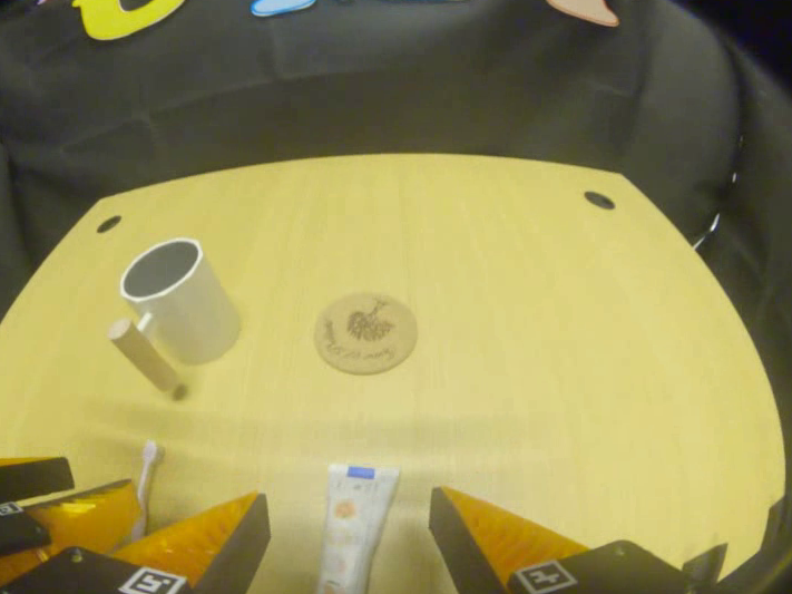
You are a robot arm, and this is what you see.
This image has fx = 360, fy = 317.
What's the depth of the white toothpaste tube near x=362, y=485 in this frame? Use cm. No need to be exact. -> The distance between the lens and the white toothpaste tube near x=362, y=485 is 22 centimetres.
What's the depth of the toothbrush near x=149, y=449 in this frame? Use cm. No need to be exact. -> The distance between the lens and the toothbrush near x=149, y=449 is 26 centimetres.
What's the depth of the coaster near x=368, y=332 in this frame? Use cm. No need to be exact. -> The distance between the lens and the coaster near x=368, y=332 is 33 centimetres.
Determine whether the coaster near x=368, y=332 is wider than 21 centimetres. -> Nope
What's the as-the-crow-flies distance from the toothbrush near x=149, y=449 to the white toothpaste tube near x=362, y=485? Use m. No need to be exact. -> The distance from the toothbrush near x=149, y=449 to the white toothpaste tube near x=362, y=485 is 0.18 metres.
